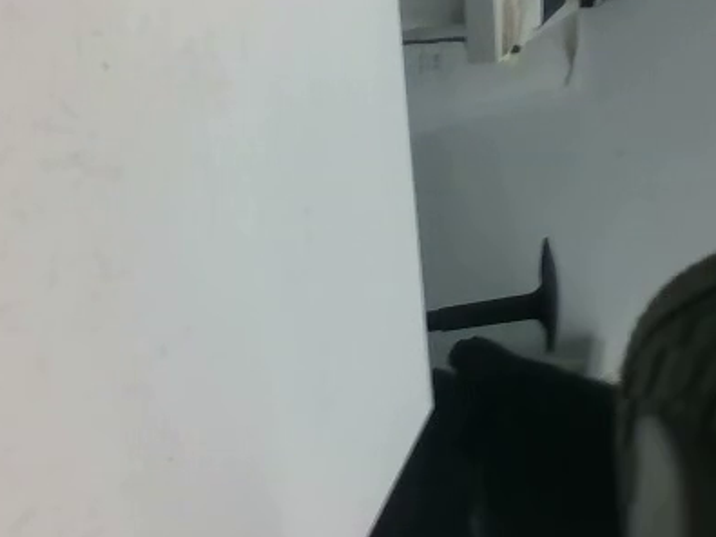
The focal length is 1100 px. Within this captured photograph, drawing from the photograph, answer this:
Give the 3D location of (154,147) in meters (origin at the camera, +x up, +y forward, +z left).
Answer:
(0.040, 0.367, 0.067)

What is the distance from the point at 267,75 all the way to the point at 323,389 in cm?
15.8

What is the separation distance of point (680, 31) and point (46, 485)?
2522 millimetres

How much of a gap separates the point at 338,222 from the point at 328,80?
0.233 ft

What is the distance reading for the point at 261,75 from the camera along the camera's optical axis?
46.0 centimetres

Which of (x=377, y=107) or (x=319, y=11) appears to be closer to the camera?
(x=319, y=11)

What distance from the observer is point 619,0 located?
2.596 meters

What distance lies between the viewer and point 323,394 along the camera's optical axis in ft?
1.757

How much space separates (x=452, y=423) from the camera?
189.3 cm

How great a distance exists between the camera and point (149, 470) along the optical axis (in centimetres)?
36.0

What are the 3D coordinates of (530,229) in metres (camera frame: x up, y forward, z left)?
(0.099, 2.776, -0.438)

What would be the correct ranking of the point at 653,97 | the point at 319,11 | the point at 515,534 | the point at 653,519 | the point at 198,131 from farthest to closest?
the point at 653,97 > the point at 515,534 > the point at 319,11 > the point at 198,131 > the point at 653,519

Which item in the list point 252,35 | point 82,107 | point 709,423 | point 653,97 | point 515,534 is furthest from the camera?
point 653,97

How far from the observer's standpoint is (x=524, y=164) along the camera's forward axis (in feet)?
8.983

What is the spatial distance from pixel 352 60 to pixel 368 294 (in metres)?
0.129

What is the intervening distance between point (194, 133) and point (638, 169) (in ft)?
7.942

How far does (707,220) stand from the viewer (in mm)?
2693

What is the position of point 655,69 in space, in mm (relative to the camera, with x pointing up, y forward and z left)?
(478, 2627, -714)

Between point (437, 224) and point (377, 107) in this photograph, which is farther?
point (437, 224)

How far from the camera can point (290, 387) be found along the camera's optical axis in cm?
49.0

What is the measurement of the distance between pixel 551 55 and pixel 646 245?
531 millimetres

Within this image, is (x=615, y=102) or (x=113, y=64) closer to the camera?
(x=113, y=64)

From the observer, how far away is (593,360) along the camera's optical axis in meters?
2.851
